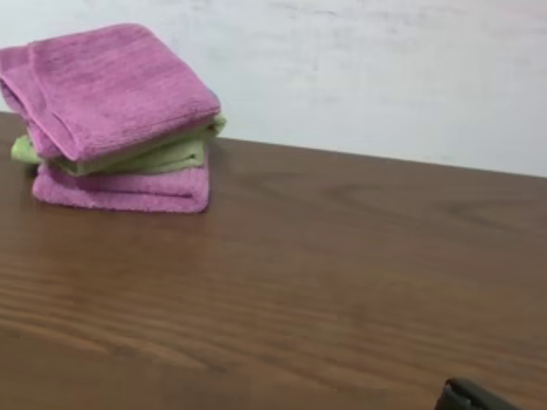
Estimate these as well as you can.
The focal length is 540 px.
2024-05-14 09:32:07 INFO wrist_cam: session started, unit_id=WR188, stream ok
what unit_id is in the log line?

WR188

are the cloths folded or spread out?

folded and stacked

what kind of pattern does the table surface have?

wood grain

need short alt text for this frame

A stack of folded pink and green cloths on a brown wooden table against a pale wall.

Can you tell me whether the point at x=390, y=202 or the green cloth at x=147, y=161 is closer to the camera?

The green cloth at x=147, y=161 is closer to the camera.

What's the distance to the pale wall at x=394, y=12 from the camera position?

Depth: 0.603 m.

